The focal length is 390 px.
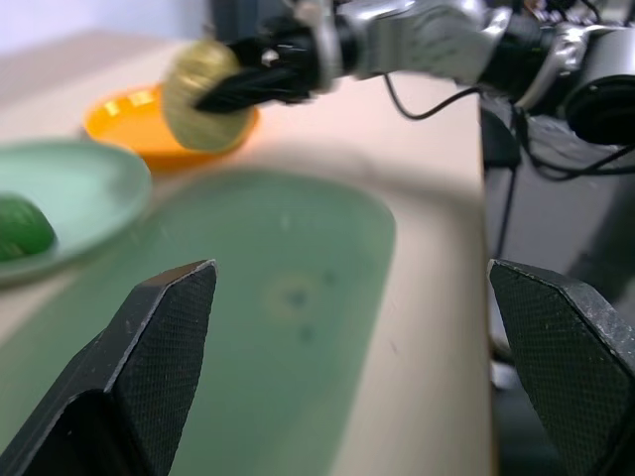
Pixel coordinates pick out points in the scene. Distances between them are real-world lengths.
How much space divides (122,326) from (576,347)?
7.8 cm

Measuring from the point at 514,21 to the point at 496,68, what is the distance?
0.034 metres

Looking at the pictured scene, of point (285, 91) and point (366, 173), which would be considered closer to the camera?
point (285, 91)

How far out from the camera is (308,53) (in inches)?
11.72

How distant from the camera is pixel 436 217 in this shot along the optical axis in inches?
14.00

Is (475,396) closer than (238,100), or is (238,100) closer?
(475,396)

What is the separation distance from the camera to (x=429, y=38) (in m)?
0.303

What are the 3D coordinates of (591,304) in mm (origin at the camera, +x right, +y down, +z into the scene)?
(49, 12, 69)

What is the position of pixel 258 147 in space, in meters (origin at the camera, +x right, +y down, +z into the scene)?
(-0.067, -0.105, 0.443)

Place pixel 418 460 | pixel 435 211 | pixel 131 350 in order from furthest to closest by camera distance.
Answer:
pixel 435 211 → pixel 418 460 → pixel 131 350

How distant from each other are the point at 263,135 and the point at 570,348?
43.7 cm

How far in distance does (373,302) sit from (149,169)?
0.878 ft

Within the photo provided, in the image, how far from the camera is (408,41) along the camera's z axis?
308mm

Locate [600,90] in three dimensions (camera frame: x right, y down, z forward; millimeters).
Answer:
(202, -107, 276)

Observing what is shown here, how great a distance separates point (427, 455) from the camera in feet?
0.638

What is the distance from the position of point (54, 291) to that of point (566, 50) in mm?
406

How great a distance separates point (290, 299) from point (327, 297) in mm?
26

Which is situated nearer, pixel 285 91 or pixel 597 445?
pixel 597 445

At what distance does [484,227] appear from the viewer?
34.8 centimetres

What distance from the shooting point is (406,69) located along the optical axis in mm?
330

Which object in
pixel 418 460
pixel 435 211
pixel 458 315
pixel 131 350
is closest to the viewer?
pixel 131 350

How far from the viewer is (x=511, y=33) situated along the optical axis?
11.56 inches

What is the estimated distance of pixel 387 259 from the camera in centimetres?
30.7
